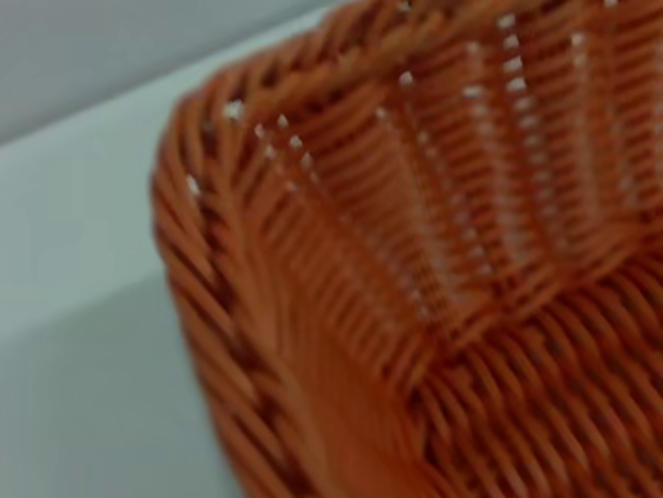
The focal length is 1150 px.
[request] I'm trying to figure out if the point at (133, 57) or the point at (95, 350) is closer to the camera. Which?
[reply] point at (95, 350)
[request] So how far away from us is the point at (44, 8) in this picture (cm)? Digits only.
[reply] 34.6
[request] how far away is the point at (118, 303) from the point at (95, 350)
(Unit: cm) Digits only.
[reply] 1.7
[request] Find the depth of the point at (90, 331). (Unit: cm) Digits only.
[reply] 33.0
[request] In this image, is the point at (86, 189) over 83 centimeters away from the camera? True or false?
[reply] False
